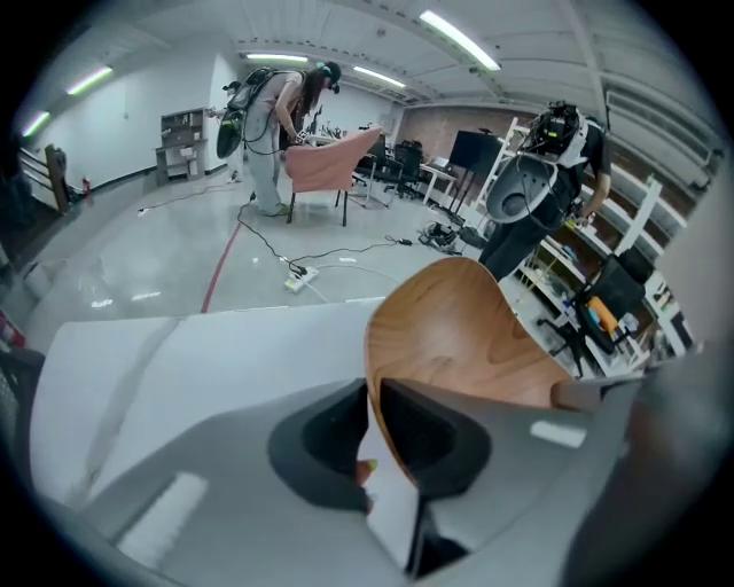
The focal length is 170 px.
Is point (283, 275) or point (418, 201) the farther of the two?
point (418, 201)

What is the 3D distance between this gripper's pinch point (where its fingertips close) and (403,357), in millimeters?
59

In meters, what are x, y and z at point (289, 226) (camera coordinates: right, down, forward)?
(-0.683, -0.549, 1.283)

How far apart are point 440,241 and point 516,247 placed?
38.07 inches

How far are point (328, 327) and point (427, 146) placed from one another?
17.797 ft

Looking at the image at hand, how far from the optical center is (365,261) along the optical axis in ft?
3.876

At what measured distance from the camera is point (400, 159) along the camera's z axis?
118.07 inches

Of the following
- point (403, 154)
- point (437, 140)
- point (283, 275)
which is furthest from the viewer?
point (437, 140)

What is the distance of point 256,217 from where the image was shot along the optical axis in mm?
1280

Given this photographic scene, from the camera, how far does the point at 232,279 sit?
0.768 meters

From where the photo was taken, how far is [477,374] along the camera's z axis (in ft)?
0.582

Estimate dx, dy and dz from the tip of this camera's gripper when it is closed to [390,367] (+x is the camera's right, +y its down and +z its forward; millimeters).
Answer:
(8, 16, 43)

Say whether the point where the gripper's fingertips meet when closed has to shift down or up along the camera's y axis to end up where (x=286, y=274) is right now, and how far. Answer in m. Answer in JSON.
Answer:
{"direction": "up", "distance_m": 0.158}

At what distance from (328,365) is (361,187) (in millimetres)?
3473

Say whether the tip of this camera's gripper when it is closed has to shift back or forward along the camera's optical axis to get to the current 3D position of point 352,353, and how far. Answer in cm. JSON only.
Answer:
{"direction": "forward", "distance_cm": 11.9}

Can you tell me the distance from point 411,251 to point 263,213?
1400mm

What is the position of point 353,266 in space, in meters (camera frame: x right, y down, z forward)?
(-0.125, -0.173, 1.105)

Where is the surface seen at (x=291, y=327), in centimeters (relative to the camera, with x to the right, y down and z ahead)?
(-11.6, 4.9, 23.1)

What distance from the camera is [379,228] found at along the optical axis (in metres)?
1.675

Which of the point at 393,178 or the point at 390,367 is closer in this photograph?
the point at 390,367

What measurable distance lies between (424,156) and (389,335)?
535.3 cm

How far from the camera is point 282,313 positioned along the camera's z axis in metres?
0.242

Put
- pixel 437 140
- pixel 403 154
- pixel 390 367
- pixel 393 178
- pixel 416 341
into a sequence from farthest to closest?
pixel 437 140
pixel 403 154
pixel 393 178
pixel 416 341
pixel 390 367

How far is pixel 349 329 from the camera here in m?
0.255

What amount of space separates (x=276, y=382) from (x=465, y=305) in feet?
0.813

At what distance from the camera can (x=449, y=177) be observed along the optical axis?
2.930 meters

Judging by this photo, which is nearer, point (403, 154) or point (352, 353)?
point (352, 353)
